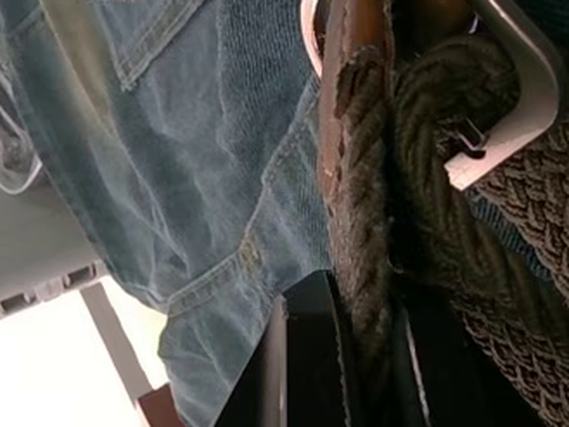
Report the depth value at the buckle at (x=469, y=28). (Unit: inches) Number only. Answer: 3.9
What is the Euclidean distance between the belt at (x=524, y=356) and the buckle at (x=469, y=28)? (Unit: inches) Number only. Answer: 1.9
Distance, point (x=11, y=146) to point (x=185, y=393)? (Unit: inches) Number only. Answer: 8.5
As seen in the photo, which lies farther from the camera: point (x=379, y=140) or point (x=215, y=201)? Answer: point (x=215, y=201)
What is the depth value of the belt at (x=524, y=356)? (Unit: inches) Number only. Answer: 3.1
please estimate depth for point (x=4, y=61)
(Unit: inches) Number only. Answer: 17.4
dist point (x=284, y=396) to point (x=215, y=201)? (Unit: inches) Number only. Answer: 7.4
